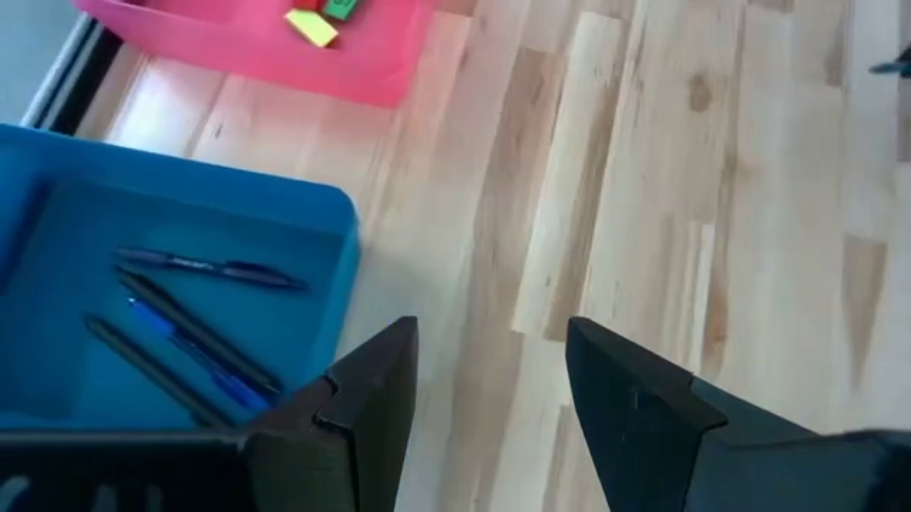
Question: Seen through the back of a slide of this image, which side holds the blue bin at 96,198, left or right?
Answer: Right

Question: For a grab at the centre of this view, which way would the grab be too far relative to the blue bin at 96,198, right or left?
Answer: Right

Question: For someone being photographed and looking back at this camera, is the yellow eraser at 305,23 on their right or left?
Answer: Right

